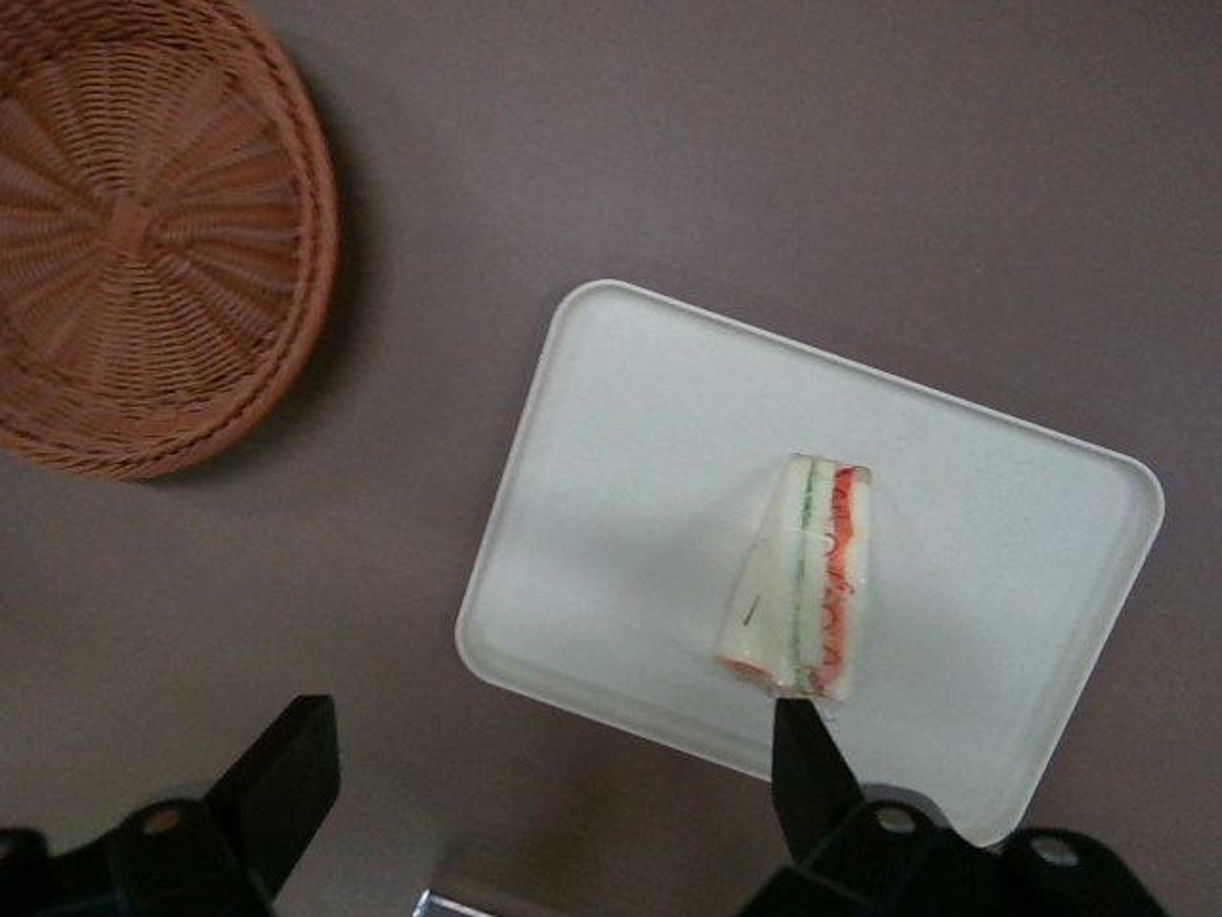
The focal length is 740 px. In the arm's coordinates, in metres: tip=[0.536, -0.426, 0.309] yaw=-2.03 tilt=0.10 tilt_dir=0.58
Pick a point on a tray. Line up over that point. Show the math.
Tray: at (669, 411)
Where the gripper would land: (635, 496)
Offset right in the image ~ 0.021 m
Offset up in the image ~ 0.052 m
Image right, in the arm's axes = (cos(yaw), sin(yaw)) = (cos(-2.03), sin(-2.03)) = (-0.443, -0.896)
Image up, in the arm's axes = (-sin(yaw), cos(yaw)) = (0.896, -0.443)
Move = offset right * image right + offset up * image up = 0.021 * (-0.443, -0.896) + 0.052 * (0.896, -0.443) = (0.037, -0.042) m
New position = tip + move = (0.536, -0.426) + (0.037, -0.042) = (0.573, -0.468) m
Length of the move = sqrt(0.037**2 + (-0.042)**2) = 0.056 m
Lined up to begin with (within 0.02 m)? 0.056 >= 0.02, so no
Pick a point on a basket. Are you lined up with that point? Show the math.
Basket: at (167, 190)
Where the gripper would land: (635, 496)
Offset right in the image ~ -0.280 m
Offset up in the image ~ 0.187 m
Image right, in the arm's axes = (cos(yaw), sin(yaw)) = (cos(-2.03), sin(-2.03)) = (-0.443, -0.896)
Image up, in the arm's axes = (-sin(yaw), cos(yaw)) = (0.896, -0.443)
Move = offset right * image right + offset up * image up = -0.280 * (-0.443, -0.896) + 0.187 * (0.896, -0.443) = (0.292, 0.168) m
New position = tip + move = (0.536, -0.426) + (0.292, 0.168) = (0.828, -0.258) m
Length of the move = sqrt(0.292**2 + 0.168**2) = 0.337 m
Lined up (within 0.02 m)? 0.337 >= 0.02, so no
